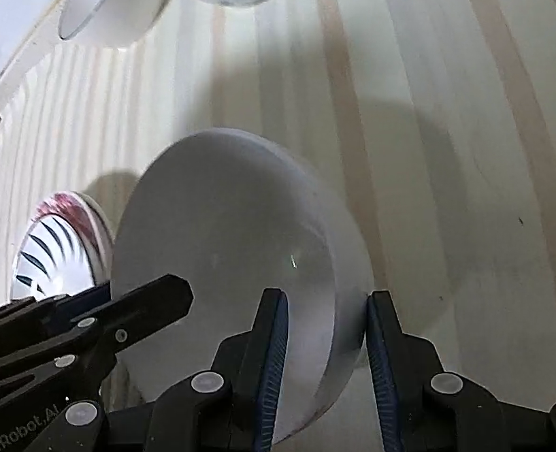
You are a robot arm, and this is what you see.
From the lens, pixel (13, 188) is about 0.485 m away.
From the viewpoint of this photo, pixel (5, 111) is 0.592 m away.
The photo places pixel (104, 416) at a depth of 0.071 m.
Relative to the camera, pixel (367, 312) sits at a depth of 0.112 m.
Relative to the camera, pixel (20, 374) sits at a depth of 0.105 m.
